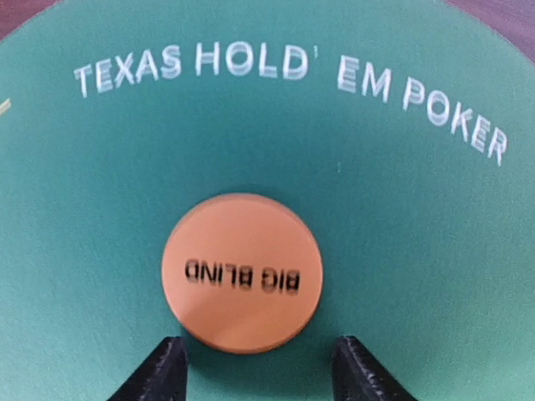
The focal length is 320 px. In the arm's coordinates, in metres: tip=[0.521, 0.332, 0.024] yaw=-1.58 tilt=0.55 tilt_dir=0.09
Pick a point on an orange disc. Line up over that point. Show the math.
Orange disc: pixel (244, 277)
Where the gripper would land: (259, 355)
Gap right in the picture: about -0.004 m
Gap up in the picture: about 0.026 m
Picture right, in the arm's axes = (cos(yaw), sin(yaw)) = (cos(-1.58), sin(-1.58)) = (-0.009, -1.000)
Picture up, in the arm's axes = (-sin(yaw), cos(yaw)) = (1.000, -0.009)
Move = gap right * picture right + gap up * picture up = -0.004 * (-0.009, -1.000) + 0.026 * (1.000, -0.009) = (0.026, 0.004) m
Target = tip + move = (0.521, 0.332) + (0.026, 0.004) = (0.547, 0.336) m
Distance to move = sqrt(0.026^2 + 0.004^2) = 0.026 m
Lined up to begin with (within 0.02 m)? 0.026 >= 0.02, so no
